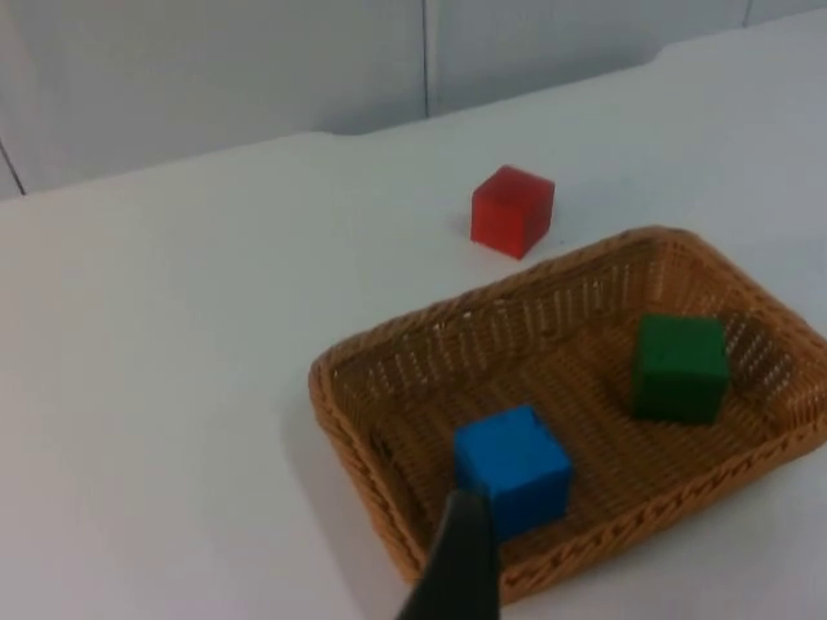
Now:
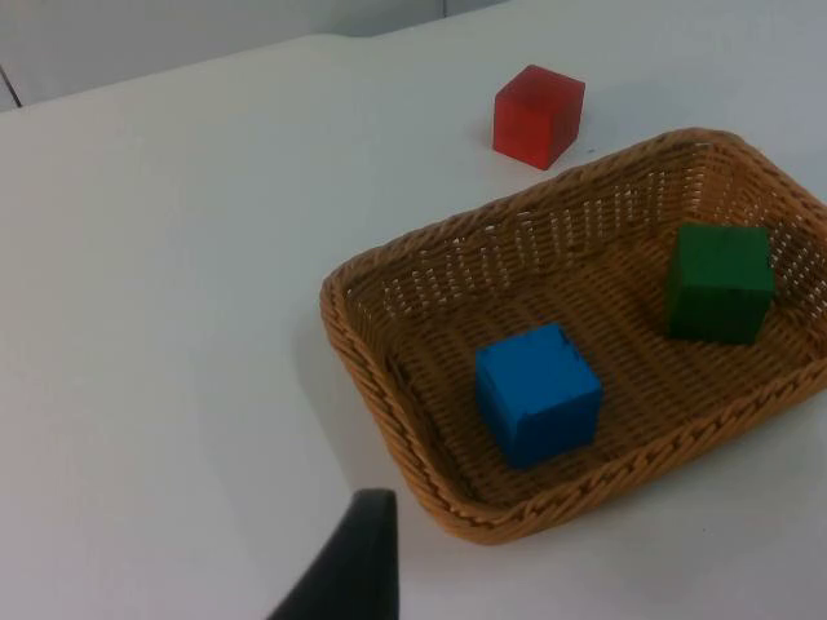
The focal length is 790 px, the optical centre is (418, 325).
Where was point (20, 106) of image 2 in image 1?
[22, 194]
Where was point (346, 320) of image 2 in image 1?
[333, 401]
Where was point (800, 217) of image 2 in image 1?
[753, 308]
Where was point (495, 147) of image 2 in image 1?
[473, 239]
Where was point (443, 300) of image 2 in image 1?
[424, 380]
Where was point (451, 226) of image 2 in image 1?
[431, 313]
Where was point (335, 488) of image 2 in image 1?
[320, 562]
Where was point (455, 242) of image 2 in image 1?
[435, 327]
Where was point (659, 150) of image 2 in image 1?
[622, 246]
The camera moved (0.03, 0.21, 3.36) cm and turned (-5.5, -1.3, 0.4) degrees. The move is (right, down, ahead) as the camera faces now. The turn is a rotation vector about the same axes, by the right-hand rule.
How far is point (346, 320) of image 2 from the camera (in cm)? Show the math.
Match in image 1: (333, 401)
Lens distortion: small
Without the rotation = (333, 401) rotated by (5.5, 1.3, -0.4) degrees = (352, 325)
Shift in x = 352 − 346 = 6 px, too small to triangulate
Depth ≈ 43.2 cm
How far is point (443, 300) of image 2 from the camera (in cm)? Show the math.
Match in image 1: (424, 380)
Lens distortion: small
Without the rotation = (424, 380) rotated by (5.5, 1.3, -0.4) degrees = (442, 304)
Shift in y = 304 − 300 = 4 px, too small to triangulate
Depth ≈ 49.2 cm
